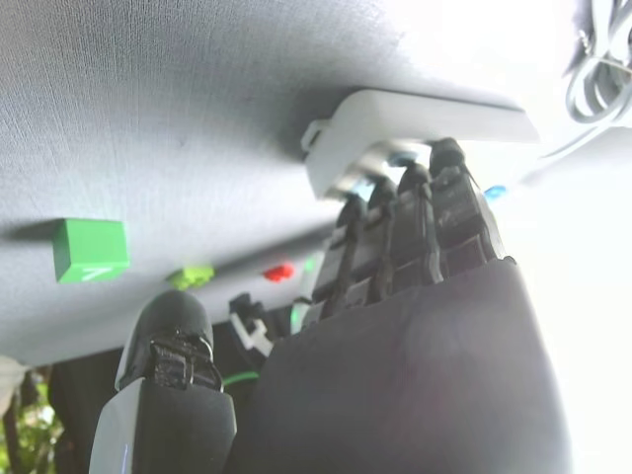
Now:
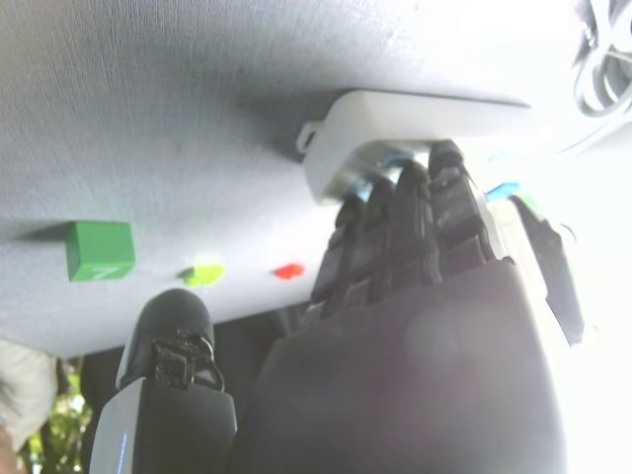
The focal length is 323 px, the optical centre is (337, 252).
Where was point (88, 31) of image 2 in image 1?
[103, 13]
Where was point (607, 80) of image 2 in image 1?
[598, 88]
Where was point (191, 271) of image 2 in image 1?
[180, 272]
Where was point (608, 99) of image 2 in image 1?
[599, 106]
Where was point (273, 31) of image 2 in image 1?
[291, 24]
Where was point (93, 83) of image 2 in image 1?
[101, 70]
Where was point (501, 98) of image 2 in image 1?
[498, 102]
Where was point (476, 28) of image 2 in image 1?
[484, 31]
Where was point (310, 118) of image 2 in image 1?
[317, 116]
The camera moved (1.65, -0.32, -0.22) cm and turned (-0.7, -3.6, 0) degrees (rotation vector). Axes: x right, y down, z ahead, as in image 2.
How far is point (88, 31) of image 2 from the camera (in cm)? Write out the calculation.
In image 1: (103, 13)
Lens distortion: too large to triangulate
Depth ≈ 11.3 cm
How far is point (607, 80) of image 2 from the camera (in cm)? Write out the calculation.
In image 1: (598, 88)
Lens distortion: small
Corrected for the turn = (598, 88) rotated by (0.7, 3.6, 0) degrees = (635, 74)
Parallax in x = 635 − 607 = 28 px
Pixels from centre = 635 − 337 = 298 px
Depth = (focal length × move right − pixels from centre × move ahead) / parallax = (323 × 1.65 − 298 × (-0.22)) / 28 = (532.95 − (-65.56)) / 28 = 598.51 / 28 = 21.4 cm
